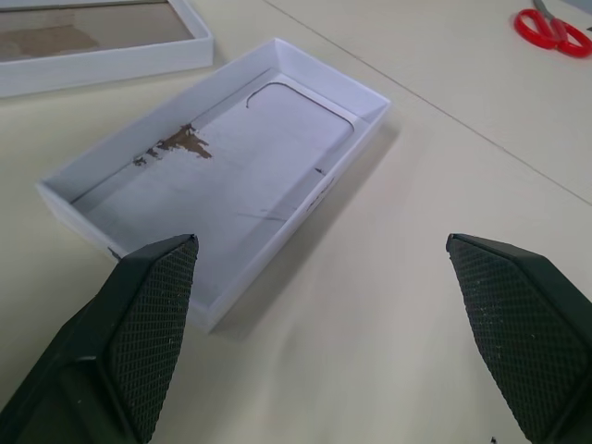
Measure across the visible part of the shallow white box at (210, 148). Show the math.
Actual span ≈ 11.1 cm
Endpoints: (160, 106), (299, 223)
Span in the image = √((299 − 160)² + (223 − 106)²) = 182 px
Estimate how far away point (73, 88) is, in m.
0.25
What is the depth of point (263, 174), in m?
0.24
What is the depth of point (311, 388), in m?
0.17
